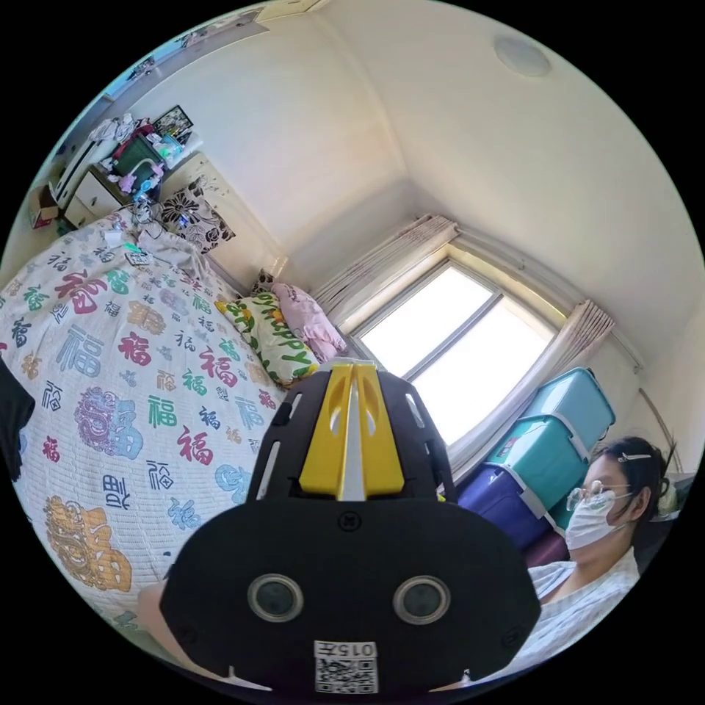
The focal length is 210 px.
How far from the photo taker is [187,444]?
1.335ft

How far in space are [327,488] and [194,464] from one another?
562mm

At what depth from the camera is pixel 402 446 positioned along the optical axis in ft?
0.239

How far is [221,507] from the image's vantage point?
0.356 metres

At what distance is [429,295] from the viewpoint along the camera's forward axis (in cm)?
211.2

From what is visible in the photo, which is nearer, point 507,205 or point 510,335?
point 507,205

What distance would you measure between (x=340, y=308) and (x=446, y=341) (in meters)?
1.080

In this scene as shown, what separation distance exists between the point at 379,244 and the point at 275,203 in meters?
1.252

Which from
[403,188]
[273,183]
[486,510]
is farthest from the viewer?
[403,188]

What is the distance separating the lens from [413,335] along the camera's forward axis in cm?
200.2

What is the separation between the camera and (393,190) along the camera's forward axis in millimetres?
1799

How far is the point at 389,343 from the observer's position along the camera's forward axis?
6.806ft

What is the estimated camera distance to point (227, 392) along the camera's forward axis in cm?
72.4

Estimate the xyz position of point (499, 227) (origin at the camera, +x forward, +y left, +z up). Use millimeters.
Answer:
(1314, -1263, 1157)

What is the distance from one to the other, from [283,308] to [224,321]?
20.69 inches

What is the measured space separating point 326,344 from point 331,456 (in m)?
1.520

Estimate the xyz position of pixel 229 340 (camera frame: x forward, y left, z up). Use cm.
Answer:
(102.7, 71.1, 10.6)

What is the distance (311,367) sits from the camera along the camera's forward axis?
1.335m

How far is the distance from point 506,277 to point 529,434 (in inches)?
56.71

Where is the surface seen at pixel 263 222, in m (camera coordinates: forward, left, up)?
(1.570, 0.871, 1.282)

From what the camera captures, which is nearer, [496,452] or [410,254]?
[496,452]

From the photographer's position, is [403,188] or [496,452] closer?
[496,452]

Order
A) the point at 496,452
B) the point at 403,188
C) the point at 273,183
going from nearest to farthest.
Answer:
the point at 496,452, the point at 273,183, the point at 403,188
